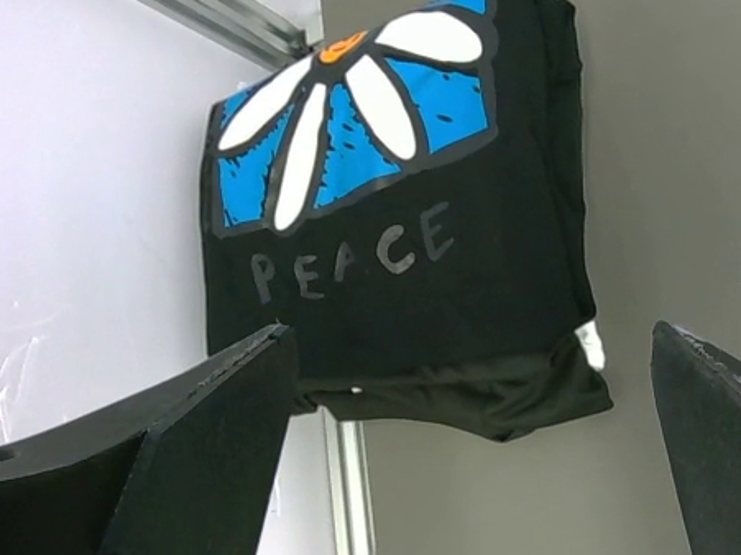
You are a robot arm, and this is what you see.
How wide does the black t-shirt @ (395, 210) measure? Approx. 8.9 in
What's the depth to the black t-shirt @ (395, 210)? Approx. 13.2 in
